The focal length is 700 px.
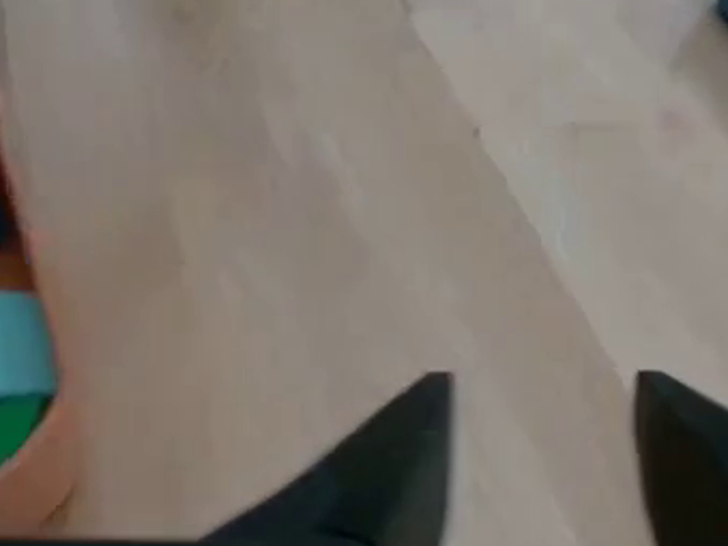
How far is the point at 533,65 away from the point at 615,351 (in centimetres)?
17.5

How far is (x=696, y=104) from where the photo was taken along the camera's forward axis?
0.36 meters

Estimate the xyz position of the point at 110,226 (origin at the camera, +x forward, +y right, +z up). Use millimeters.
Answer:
(279, -92, 17)

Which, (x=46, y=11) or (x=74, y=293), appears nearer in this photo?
(x=74, y=293)

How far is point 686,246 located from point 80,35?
0.956 ft

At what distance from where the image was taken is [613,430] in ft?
0.81

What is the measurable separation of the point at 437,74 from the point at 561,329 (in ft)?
0.51

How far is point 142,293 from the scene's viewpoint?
0.26m

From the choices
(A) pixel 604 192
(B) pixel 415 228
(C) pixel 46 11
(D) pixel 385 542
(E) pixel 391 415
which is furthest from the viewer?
(C) pixel 46 11

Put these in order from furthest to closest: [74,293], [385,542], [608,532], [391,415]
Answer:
[74,293] → [608,532] → [391,415] → [385,542]

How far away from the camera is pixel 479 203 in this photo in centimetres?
30.4

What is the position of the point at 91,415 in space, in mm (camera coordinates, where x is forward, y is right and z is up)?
(235, -84, -45)

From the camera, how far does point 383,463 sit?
2.93 inches

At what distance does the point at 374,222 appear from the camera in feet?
0.96

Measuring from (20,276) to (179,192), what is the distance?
2.52 inches

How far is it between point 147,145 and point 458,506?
19.1cm

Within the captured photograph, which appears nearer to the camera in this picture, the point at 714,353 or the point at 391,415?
the point at 391,415

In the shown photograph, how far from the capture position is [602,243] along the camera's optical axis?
0.977ft

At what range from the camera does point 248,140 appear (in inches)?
12.29

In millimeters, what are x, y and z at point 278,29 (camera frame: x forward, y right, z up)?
(359, -41, 121)

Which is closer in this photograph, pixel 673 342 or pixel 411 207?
pixel 673 342

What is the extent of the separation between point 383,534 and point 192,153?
0.26 metres

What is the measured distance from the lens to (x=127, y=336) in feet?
0.83
